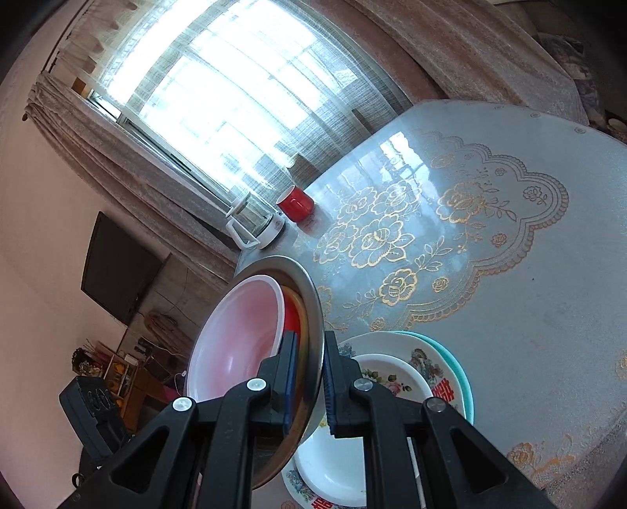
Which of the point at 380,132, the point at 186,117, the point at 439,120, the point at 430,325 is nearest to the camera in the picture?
the point at 430,325

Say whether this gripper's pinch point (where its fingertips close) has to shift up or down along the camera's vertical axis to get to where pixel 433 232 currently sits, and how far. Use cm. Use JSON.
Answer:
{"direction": "up", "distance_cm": 9.4}

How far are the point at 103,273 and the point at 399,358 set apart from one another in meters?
2.077

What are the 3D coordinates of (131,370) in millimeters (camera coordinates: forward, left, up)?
(2090, 2078, -1146)

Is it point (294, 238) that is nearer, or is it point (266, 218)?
point (294, 238)

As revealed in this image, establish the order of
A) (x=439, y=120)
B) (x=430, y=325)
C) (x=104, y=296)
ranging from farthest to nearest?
(x=104, y=296)
(x=439, y=120)
(x=430, y=325)

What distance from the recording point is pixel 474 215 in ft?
0.868

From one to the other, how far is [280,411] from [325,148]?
3.734 ft

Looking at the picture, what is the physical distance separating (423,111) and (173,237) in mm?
1302

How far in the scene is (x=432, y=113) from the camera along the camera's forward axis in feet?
1.758

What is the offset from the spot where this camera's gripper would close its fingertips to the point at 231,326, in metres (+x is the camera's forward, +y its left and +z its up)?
(0.067, 0.067, -0.010)

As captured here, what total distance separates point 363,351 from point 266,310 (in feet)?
0.389

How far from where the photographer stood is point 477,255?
232 mm

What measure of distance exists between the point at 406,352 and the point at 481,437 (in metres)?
0.161

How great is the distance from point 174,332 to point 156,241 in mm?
810

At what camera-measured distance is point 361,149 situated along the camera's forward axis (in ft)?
2.410

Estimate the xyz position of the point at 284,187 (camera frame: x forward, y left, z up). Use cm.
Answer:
(113.4, 11.7, 42.2)

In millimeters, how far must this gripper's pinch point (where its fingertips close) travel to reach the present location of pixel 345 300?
238

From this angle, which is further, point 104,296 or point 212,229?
point 104,296

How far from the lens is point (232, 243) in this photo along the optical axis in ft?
3.918

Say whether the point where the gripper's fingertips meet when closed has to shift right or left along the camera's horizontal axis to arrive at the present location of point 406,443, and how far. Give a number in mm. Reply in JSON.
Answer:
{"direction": "right", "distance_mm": 26}

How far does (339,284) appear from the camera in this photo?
0.396 metres

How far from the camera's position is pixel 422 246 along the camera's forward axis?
0.309m

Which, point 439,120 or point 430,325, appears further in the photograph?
point 439,120

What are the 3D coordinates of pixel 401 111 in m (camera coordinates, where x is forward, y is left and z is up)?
(0.878, -0.435, 0.753)

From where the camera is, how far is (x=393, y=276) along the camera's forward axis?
32.0 centimetres

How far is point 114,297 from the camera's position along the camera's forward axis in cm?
152.7
